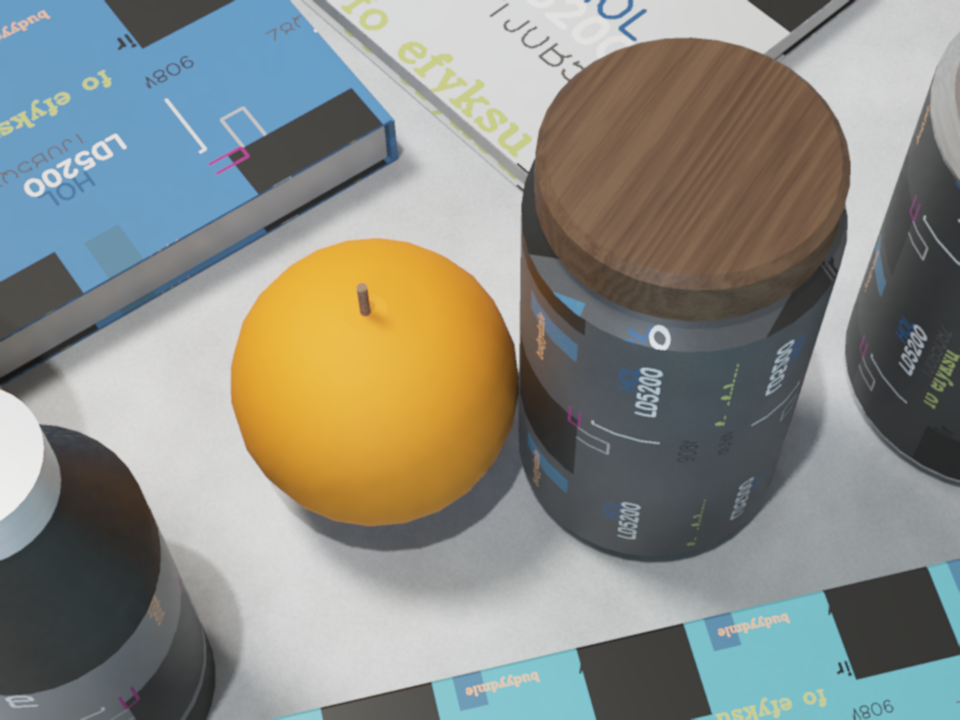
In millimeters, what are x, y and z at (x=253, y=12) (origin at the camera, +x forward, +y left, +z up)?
(474, 66, 101)

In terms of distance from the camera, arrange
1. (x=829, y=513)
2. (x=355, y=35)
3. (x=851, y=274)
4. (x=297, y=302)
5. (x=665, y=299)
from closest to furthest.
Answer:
(x=665, y=299) < (x=297, y=302) < (x=829, y=513) < (x=851, y=274) < (x=355, y=35)

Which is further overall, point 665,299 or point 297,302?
point 297,302

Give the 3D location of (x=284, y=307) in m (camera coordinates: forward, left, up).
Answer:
(0.375, 0.045, 0.012)

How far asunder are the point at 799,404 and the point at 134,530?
189 millimetres

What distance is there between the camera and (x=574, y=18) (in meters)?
0.48

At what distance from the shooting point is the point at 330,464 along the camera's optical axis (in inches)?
14.52

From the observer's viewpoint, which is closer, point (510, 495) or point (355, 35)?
point (510, 495)

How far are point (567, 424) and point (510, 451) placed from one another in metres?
0.06

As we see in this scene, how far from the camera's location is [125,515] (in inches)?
12.44

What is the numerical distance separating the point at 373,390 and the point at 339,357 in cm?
1.1

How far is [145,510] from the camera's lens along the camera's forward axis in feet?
1.06

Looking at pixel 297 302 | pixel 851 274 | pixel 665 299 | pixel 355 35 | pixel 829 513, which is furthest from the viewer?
pixel 355 35

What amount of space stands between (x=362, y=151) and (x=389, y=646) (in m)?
0.14

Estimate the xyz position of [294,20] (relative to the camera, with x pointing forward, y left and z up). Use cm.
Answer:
(47.3, 5.4, 9.8)

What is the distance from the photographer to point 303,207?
461 mm

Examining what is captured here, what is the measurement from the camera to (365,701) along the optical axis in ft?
1.09

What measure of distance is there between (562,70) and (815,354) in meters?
0.11

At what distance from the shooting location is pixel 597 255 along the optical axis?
304mm

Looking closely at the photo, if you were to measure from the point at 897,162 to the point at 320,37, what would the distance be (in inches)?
6.68

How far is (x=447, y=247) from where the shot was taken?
0.46 meters

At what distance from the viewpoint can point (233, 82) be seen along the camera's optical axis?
1.514 ft

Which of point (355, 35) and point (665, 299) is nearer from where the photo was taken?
point (665, 299)
